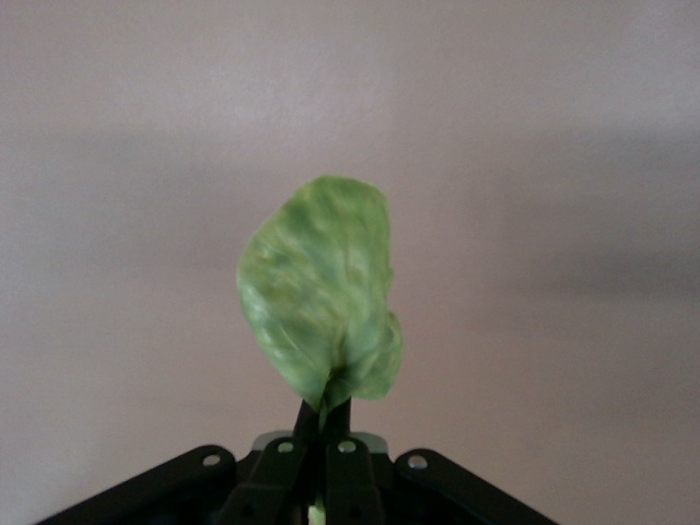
Query: how wide is the green lettuce leaf, more than 0.7 inches? (Y/N)
Result: Y
Query: depth from camera for the green lettuce leaf
Result: 4.9 inches
